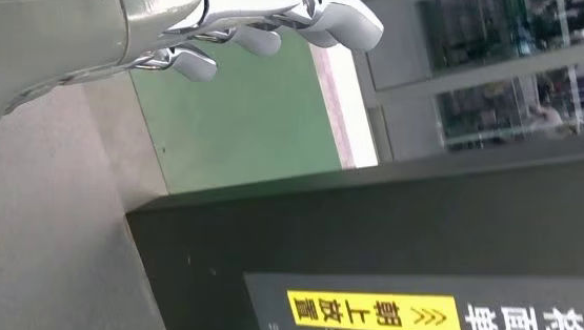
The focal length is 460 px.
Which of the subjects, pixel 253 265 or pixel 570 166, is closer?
pixel 570 166

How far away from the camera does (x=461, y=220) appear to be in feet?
0.667

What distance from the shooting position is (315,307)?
0.256 m

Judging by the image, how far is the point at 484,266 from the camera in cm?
20.3

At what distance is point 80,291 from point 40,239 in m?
0.043

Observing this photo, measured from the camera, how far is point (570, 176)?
0.584 ft

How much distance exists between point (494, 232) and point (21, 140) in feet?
0.854

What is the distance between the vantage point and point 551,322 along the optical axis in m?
0.195

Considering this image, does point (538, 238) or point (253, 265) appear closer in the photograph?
point (538, 238)

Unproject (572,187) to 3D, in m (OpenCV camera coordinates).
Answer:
(0.108, 0.009, 0.179)

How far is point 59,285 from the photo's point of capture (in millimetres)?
268

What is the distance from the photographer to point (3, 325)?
0.238m

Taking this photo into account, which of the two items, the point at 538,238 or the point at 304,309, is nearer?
the point at 538,238

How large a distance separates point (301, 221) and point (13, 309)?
169mm

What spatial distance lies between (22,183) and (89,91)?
82 millimetres

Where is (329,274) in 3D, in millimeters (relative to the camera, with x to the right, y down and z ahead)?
(20, 59, 246)

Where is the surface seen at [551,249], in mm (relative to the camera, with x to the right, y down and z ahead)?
(105, 34, 188)

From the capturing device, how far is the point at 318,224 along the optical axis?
9.50 inches

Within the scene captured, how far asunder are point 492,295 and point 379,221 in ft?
0.194

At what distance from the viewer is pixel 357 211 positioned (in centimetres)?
22.8
